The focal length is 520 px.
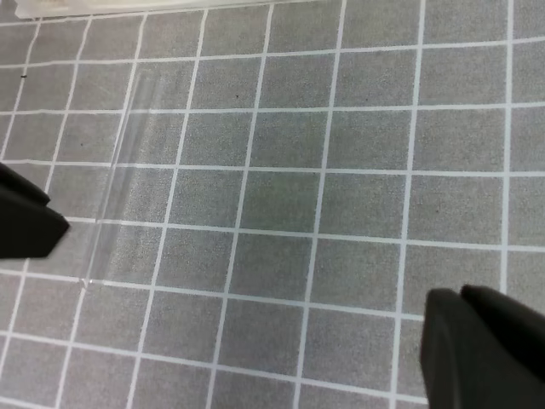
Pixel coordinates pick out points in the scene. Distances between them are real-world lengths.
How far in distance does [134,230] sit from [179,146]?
0.200 ft

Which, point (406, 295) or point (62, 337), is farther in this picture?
point (62, 337)

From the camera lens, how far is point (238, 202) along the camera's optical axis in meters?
0.314

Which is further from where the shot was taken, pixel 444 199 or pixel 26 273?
pixel 26 273

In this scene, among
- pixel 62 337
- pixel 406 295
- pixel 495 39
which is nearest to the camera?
pixel 406 295

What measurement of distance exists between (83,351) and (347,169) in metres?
0.193

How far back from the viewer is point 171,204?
32.8 centimetres

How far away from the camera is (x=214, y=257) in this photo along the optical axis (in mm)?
309

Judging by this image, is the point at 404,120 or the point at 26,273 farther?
the point at 26,273

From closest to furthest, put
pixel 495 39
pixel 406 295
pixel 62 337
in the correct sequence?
pixel 406 295 < pixel 495 39 < pixel 62 337

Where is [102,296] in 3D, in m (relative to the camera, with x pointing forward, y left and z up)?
(0.323, 0.100, -0.049)

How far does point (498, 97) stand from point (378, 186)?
80 mm

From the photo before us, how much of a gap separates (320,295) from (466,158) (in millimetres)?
108

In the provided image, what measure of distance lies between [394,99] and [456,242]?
0.298 feet

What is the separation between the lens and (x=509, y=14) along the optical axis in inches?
11.65

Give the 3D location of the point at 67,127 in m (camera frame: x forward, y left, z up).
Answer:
(0.369, 0.138, 0.064)

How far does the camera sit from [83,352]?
316 mm

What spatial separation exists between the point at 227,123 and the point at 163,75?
6.4 cm

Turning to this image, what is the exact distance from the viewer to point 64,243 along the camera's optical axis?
0.343 m

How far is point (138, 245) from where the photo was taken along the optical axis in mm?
326

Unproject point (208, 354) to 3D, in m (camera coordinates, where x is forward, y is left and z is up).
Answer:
(0.293, 0.031, -0.077)

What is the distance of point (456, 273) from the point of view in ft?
0.875

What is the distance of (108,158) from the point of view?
0.351 m
